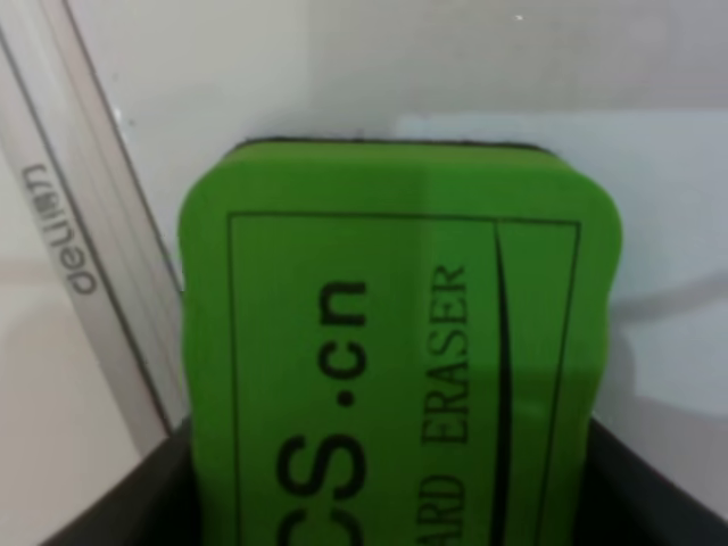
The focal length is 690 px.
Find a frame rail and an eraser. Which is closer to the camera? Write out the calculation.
Frame rail: at (91, 261), depth ~ 10.8 cm
Eraser: at (397, 342), depth ~ 8.6 cm
Comparison: 8.6 < 10.8
Closer: eraser
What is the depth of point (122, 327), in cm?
11.3
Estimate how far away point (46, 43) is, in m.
0.09
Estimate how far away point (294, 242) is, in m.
0.08
